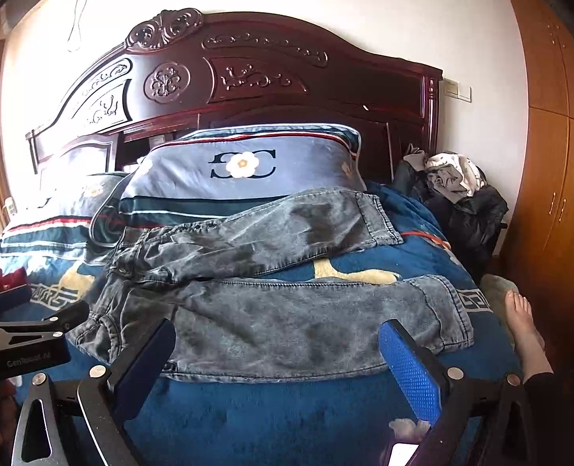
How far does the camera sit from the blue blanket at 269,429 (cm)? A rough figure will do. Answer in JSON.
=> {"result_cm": 18}
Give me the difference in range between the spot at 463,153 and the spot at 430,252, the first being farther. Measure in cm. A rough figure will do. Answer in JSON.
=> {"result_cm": 41}
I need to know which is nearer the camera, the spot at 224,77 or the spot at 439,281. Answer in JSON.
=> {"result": "spot at 439,281"}
